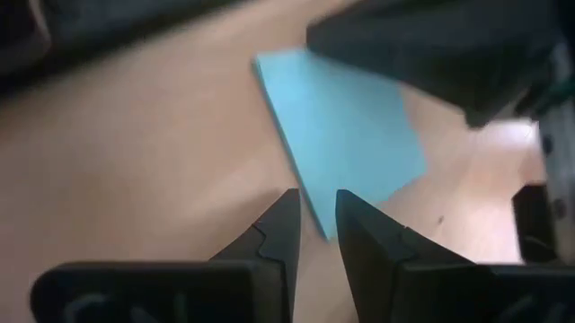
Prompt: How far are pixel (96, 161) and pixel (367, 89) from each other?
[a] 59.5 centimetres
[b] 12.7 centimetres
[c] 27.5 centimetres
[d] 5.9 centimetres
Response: b

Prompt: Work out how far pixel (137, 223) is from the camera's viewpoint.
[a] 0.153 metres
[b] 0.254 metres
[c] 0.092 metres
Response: c

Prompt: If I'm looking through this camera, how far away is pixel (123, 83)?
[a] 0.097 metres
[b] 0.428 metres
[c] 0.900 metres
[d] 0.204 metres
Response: a

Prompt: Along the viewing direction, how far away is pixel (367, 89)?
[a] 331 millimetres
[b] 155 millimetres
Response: b

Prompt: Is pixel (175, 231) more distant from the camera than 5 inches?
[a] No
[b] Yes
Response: a

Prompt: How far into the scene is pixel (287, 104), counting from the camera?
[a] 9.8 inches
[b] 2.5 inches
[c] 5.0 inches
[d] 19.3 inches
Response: c

